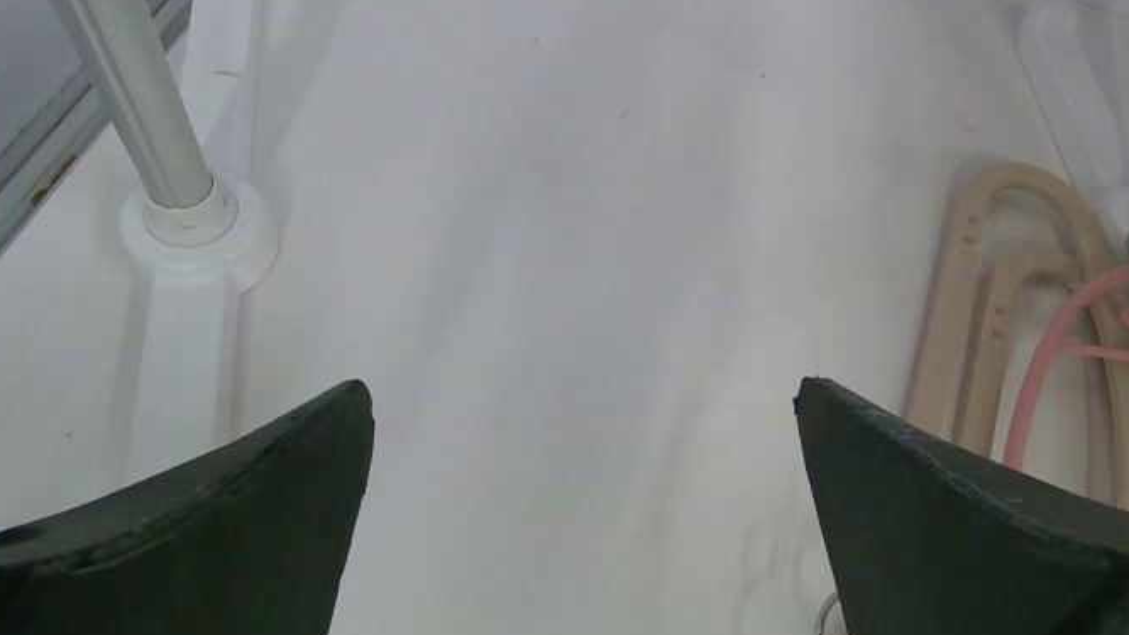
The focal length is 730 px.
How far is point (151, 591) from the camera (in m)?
0.075
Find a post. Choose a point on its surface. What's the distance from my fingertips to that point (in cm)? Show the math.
Where the fingertips would meet: pixel (584, 398), depth: about 14.9 cm
Post: pixel (117, 41), depth: about 22.4 cm
Ahead = object depth - fingertip depth = 22.4 - 14.9 = 7.5 cm
Right of the fingertips: about -14.6 cm
Down from the fingertips: about -10.1 cm
Straight-line distance = sqrt(ahead^2 + right^2 + down^2) = sqrt(7.5^2 + (-14.6)^2 + (-10.1)^2) = 19.3 cm
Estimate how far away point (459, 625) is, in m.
0.274
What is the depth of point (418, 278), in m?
0.342
